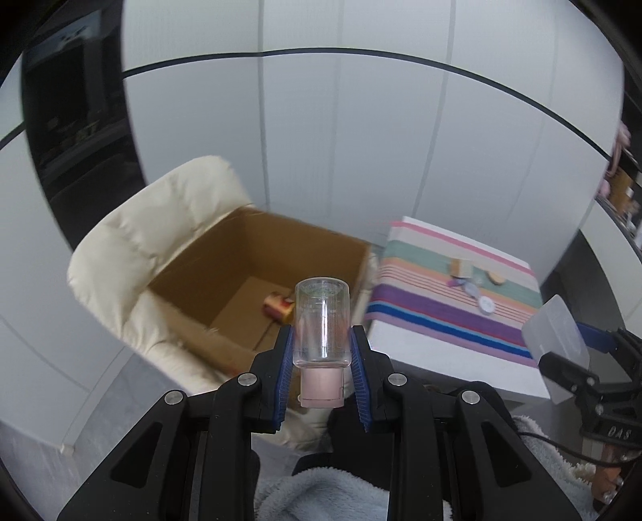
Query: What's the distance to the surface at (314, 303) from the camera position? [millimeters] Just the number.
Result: 132
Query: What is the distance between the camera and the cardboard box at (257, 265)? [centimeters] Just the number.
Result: 60.4
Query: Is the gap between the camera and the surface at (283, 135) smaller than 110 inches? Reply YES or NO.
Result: YES.
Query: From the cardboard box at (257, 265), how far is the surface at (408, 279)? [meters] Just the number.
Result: 0.389
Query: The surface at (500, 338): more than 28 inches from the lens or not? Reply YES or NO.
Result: NO.
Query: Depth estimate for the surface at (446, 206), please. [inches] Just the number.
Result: 41.5
